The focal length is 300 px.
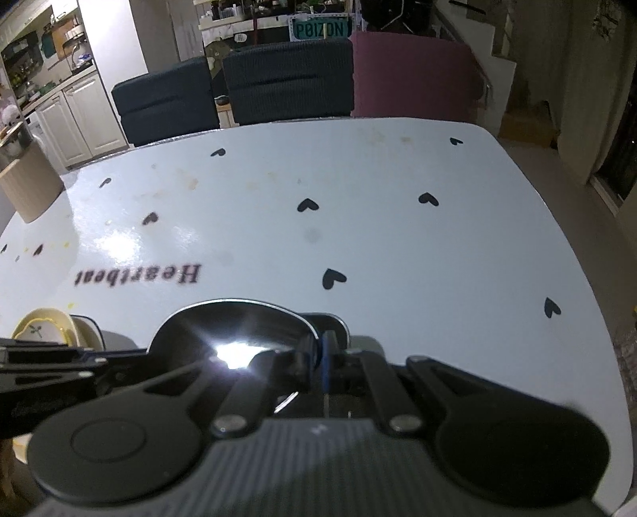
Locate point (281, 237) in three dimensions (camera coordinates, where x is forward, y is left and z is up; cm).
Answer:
(36.9, 4.7, 4.2)

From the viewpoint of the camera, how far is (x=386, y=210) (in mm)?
387

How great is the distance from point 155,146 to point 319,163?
40.5 centimetres

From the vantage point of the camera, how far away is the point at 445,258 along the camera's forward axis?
33.6 cm

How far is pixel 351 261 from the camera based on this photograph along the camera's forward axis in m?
0.341

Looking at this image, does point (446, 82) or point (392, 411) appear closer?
point (392, 411)

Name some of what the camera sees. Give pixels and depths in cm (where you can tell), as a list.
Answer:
- beige cylindrical container (28,183)
- steel bowl (235,330): 20.2 cm
- maroon chair (410,75): 144.6 cm

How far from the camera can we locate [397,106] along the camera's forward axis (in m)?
1.609

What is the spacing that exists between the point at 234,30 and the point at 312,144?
1728 millimetres

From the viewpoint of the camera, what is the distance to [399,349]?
27.7cm

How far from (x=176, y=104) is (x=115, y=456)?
1050mm

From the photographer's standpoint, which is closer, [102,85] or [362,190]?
[362,190]

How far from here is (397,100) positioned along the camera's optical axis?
5.174 feet

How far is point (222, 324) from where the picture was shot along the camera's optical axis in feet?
0.657

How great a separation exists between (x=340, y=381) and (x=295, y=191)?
0.363 metres

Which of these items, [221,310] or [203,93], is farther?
[203,93]

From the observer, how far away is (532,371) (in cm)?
24.6

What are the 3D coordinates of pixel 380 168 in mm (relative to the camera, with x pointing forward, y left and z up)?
(442, -97, 161)
